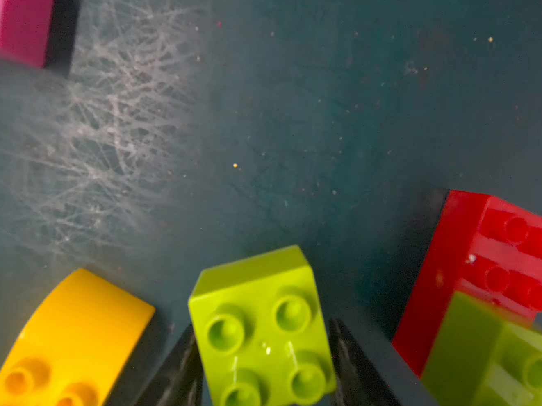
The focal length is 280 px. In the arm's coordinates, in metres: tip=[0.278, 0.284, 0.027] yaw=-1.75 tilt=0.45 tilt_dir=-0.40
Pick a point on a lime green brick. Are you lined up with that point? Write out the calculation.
Lime green brick: pixel (260, 348)
Where the gripper would land: (260, 338)
Offset right in the image ≈ -0.002 m
Offset up in the image ≈ 0.010 m (as if seen from straight overhead; perspective puts the point's pixel below the landing spot)
Image right, in the arm's axes = (cos(yaw), sin(yaw)) = (cos(-1.75), sin(-1.75)) = (-0.178, -0.984)
Image up, in the arm's axes = (-sin(yaw), cos(yaw)) = (0.984, -0.178)
Move = offset right * image right + offset up * image up = -0.002 * (-0.178, -0.984) + 0.010 * (0.984, -0.178) = (0.010, 0.000) m
Goal = tip + move = (0.278, 0.284) + (0.010, 0.000) = (0.288, 0.284) m
Length of the move = sqrt(0.010^2 + 0.000^2) = 0.010 m
Lined up (within 0.02 m)? 0.010 < 0.02, so yes
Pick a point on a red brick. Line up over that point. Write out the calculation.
Red brick: pixel (476, 253)
Where the gripper would land: (260, 338)
Offset right in the image ≈ 0.074 m
Offset up in the image ≈ 0.029 m
Image right, in the arm's axes = (cos(yaw), sin(yaw)) = (cos(-1.75), sin(-1.75)) = (-0.178, -0.984)
Image up, in the arm's axes = (-sin(yaw), cos(yaw)) = (0.984, -0.178)
Move = offset right * image right + offset up * image up = 0.074 * (-0.178, -0.984) + 0.029 * (0.984, -0.178) = (0.015, -0.078) m
Goal = tip + move = (0.278, 0.284) + (0.015, -0.078) = (0.293, 0.206) m
Length of the move = sqrt(0.015^2 + (-0.078)^2) = 0.079 m
Lined up before moving (within 0.02 m)? 0.079 >= 0.02, so no
